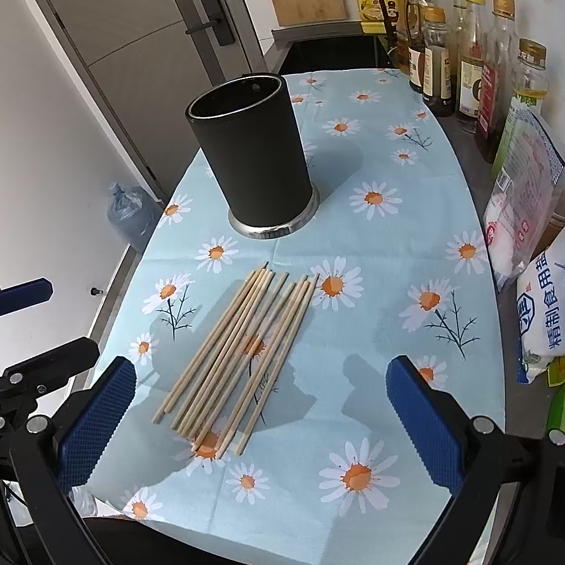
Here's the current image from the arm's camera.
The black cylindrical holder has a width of 9.9 cm.
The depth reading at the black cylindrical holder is 25.7 cm.
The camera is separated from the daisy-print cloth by 20.1 cm.
